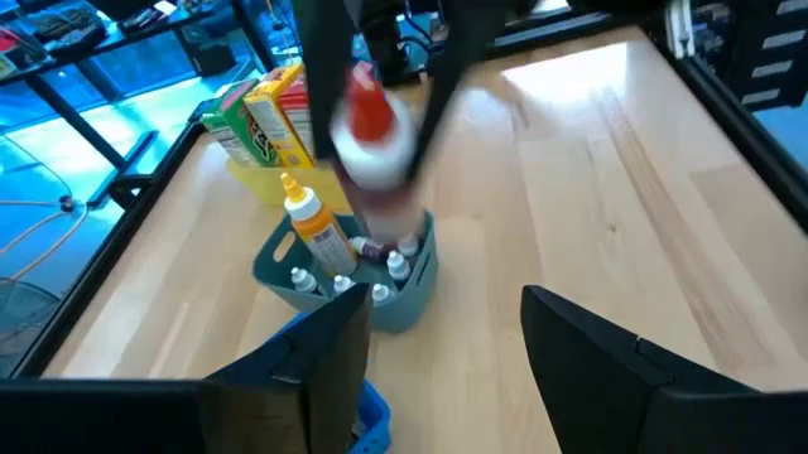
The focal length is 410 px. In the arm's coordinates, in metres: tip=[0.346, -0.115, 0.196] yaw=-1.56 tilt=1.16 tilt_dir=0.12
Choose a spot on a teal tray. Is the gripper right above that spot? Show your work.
Teal tray: pixel (410, 284)
Where the gripper would land: below the picture
Gap right in the picture: about -0.047 m
Gap up in the picture: about 0.132 m
Picture right, in the arm's axes = (cos(yaw), sin(yaw)) = (cos(-1.56), sin(-1.56)) = (0.011, -1.000)
Picture up, in the arm's axes = (-sin(yaw), cos(yaw)) = (1.000, 0.011)
Move = gap right * picture right + gap up * picture up = -0.047 * (0.011, -1.000) + 0.132 * (1.000, 0.011) = (0.131, 0.048) m
New position = tip + move = (0.346, -0.115) + (0.131, 0.048) = (0.477, -0.067) m
Distance to move = sqrt(0.131^2 + 0.048^2) = 0.140 m
Lined up (within 0.02 m)? 0.140 >= 0.02, so no
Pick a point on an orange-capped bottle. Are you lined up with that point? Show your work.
Orange-capped bottle: pixel (313, 227)
Where the gripper would land: below the picture
Gap right in the picture: about -0.124 m
Gap up in the picture: about 0.186 m
Picture right, in the arm's axes = (cos(yaw), sin(yaw)) = (cos(-1.56), sin(-1.56)) = (0.011, -1.000)
Picture up, in the arm's axes = (-sin(yaw), cos(yaw)) = (1.000, 0.011)
Move = gap right * picture right + gap up * picture up = -0.124 * (0.011, -1.000) + 0.186 * (1.000, 0.011) = (0.185, 0.126) m
New position = tip + move = (0.346, -0.115) + (0.185, 0.126) = (0.531, 0.011) m
Distance to move = sqrt(0.185^2 + 0.126^2) = 0.224 m
Lined up (within 0.02 m)? 0.224 >= 0.02, so no
